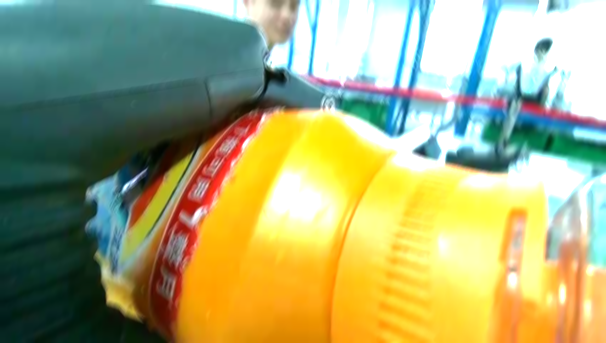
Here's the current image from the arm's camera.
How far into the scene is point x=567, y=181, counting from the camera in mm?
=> Maybe 700 mm.
